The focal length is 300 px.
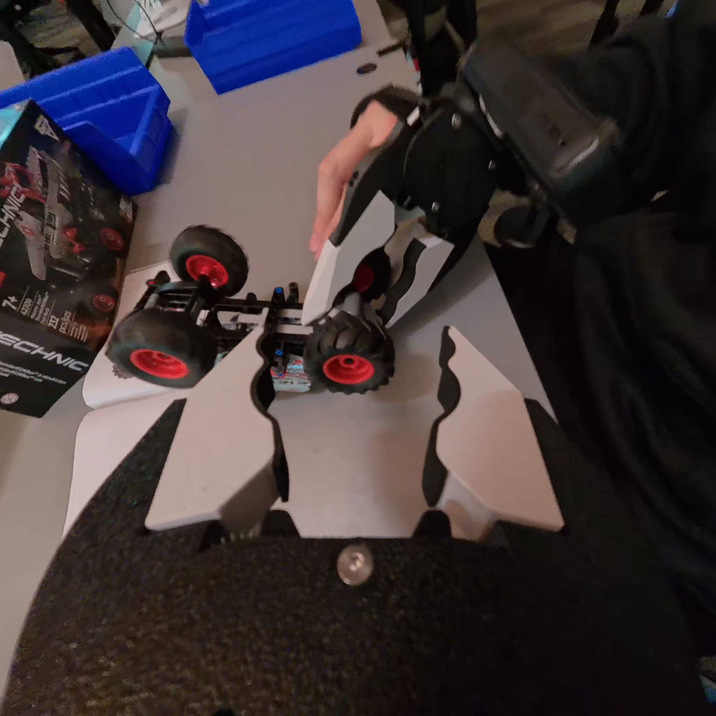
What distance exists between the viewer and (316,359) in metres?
0.170

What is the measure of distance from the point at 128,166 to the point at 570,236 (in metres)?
0.589

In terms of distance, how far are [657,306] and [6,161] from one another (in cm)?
58.9

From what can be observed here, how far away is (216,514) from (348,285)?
17.6 cm

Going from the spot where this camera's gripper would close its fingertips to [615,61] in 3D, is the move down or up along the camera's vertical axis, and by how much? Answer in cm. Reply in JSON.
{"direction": "up", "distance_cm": 20.9}

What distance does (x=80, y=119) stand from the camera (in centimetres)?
52.8

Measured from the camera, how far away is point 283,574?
0.159 ft

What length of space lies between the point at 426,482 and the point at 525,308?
11.98 inches

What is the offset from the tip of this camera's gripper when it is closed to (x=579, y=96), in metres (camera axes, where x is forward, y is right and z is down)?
(0.076, 0.169, -0.185)

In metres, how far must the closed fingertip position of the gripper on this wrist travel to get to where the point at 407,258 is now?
0.102

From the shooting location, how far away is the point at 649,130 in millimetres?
239

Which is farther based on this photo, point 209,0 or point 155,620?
point 209,0

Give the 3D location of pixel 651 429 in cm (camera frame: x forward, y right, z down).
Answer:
(22.2, 21.7, 5.3)

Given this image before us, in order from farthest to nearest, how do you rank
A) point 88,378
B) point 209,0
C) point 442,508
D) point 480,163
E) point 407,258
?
point 209,0, point 88,378, point 407,258, point 480,163, point 442,508

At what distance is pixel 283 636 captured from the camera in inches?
1.67

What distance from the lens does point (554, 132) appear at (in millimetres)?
117

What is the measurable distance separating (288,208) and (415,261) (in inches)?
9.73

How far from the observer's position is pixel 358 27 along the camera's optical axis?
1.701 ft

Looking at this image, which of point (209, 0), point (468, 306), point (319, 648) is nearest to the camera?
point (319, 648)

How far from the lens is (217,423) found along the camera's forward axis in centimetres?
8.2

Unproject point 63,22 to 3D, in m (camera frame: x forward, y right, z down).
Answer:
(3.062, -3.005, -3.423)

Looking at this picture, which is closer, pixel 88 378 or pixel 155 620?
pixel 155 620

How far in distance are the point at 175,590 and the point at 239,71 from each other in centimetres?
76.6

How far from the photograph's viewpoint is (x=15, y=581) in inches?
10.10

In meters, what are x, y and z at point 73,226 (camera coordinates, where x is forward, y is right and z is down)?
(0.343, -0.325, -0.151)

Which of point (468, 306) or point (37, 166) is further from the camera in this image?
point (37, 166)

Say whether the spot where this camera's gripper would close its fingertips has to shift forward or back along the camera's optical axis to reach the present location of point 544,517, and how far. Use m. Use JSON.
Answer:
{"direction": "back", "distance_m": 0.092}
